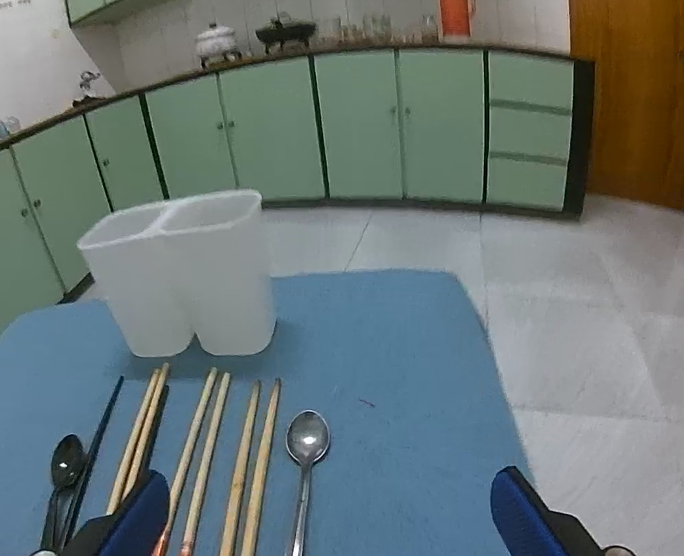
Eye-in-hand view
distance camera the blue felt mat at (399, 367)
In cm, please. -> 31.8
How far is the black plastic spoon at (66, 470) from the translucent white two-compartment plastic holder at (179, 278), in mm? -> 171
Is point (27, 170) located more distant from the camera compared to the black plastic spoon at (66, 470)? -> yes
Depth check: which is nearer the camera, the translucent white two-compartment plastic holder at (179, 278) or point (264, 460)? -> point (264, 460)
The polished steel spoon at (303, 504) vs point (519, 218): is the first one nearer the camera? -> yes
